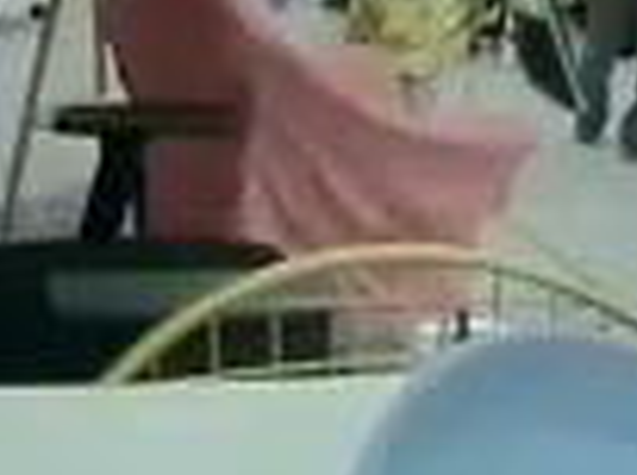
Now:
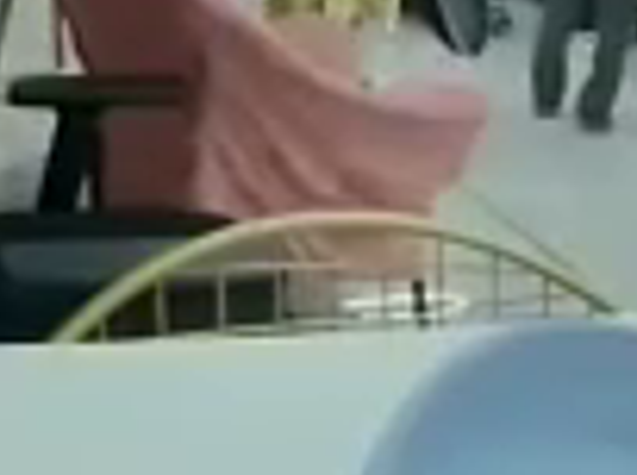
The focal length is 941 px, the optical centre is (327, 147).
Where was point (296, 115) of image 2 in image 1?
[340, 144]
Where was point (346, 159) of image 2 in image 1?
[391, 189]
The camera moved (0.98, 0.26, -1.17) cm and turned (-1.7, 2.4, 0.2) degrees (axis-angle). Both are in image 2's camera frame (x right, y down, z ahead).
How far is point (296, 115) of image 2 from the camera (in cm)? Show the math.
In image 1: (340, 144)
Lens distortion: small
With the camera's turn undone = (340, 144) rotated by (1.7, -2.4, -0.2) degrees = (301, 116)
Disparity in x = 301 - 296 = 5 px, too small to triangulate
Depth: about 141.7 cm
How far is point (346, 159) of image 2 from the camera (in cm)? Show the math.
In image 1: (391, 189)
Lens distortion: small
With the camera's turn undone = (391, 189) rotated by (1.7, -2.4, -0.2) degrees = (352, 161)
Disparity in x = 352 - 346 = 6 px, too small to triangulate
Depth: about 148.1 cm
